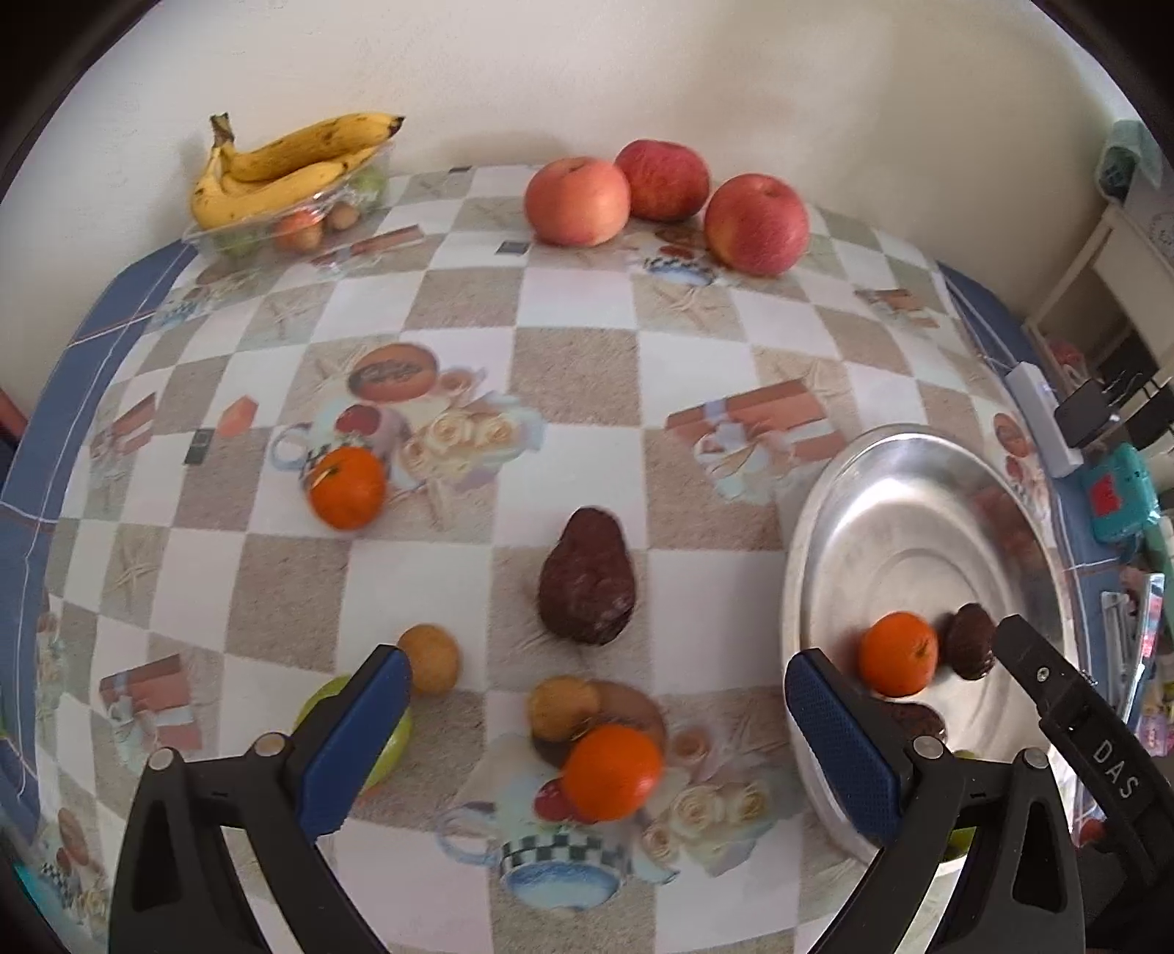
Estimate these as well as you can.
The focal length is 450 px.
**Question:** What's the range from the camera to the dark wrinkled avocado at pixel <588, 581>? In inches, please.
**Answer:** 6.0 inches

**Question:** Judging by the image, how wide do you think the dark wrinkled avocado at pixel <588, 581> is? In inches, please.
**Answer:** 1.3 inches

